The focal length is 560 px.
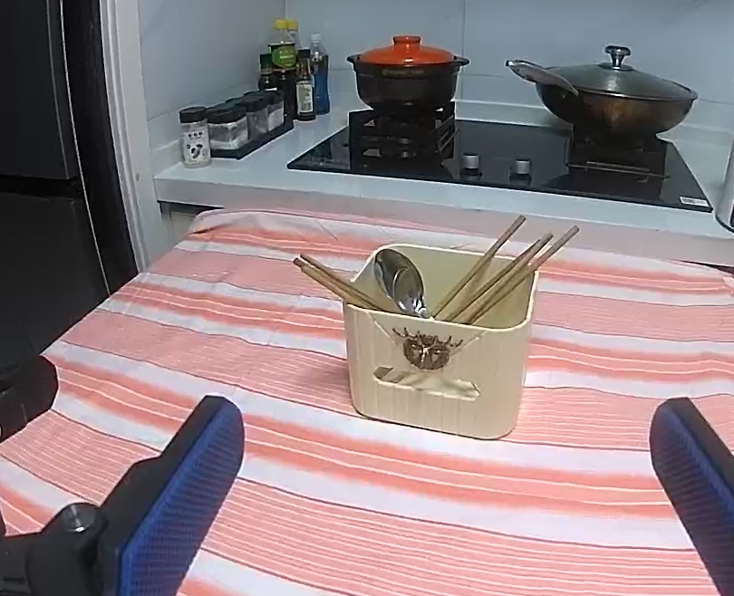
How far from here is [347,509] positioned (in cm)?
43.4

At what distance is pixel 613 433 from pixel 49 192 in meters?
1.150

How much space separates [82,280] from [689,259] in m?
1.186

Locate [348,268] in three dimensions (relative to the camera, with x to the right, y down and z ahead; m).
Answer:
(-0.026, -0.040, 0.773)

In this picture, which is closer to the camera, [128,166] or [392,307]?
[392,307]

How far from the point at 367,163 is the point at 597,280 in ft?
1.567

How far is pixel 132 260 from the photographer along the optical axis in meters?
1.038

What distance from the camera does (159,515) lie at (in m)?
0.088

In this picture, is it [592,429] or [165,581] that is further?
[592,429]

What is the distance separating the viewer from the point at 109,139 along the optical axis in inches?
35.93

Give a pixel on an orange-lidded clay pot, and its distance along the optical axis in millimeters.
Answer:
(407, 70), 980 millimeters

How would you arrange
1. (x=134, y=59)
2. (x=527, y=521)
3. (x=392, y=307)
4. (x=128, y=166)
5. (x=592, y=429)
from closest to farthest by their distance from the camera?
1. (x=527, y=521)
2. (x=592, y=429)
3. (x=392, y=307)
4. (x=134, y=59)
5. (x=128, y=166)

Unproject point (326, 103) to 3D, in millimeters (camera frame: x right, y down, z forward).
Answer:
(-113, -499, 1381)

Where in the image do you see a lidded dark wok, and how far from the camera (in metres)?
(613,92), 0.805 metres

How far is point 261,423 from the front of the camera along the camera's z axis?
523mm

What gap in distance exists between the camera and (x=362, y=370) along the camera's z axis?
19.74 inches

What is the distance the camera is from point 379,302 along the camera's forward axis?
0.539 meters

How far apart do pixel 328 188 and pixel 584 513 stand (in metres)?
0.660

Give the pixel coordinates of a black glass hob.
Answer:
(500, 160)

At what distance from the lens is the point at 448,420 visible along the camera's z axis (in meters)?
0.493
